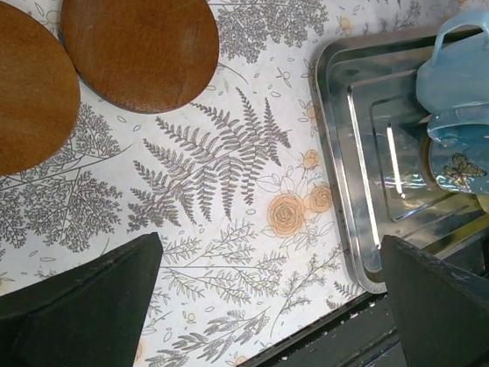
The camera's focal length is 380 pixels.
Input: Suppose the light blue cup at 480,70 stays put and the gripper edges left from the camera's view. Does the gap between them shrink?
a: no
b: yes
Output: a
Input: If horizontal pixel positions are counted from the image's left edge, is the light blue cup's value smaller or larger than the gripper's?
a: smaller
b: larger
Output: b
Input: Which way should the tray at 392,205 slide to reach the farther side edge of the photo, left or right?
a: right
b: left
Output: b
